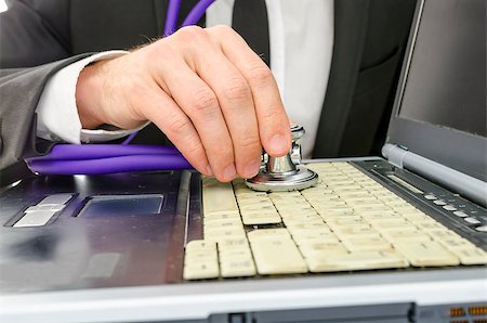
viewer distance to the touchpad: 45 centimetres
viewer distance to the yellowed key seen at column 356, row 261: 34 centimetres
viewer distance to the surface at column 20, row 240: 39 centimetres
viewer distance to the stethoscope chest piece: 47 centimetres
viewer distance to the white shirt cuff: 52 centimetres
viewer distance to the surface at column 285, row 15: 67 centimetres
